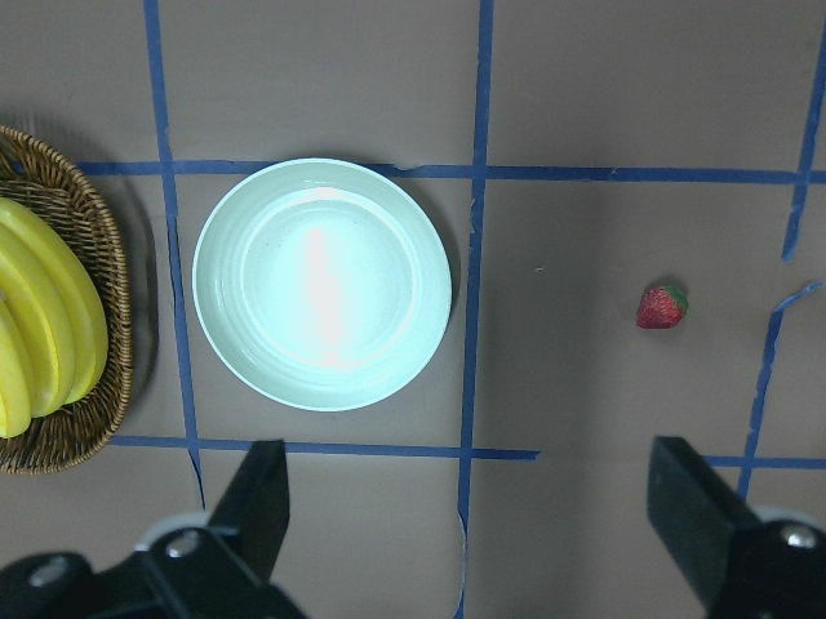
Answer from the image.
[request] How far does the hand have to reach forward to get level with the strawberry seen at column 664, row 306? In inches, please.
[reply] around 11.5 inches
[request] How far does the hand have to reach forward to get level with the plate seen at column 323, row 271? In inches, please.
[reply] around 12.5 inches
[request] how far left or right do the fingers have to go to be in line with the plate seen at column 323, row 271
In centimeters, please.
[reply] left by 9.7 centimeters
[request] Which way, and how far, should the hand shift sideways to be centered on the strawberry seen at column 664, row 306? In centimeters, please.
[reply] right by 15.9 centimeters
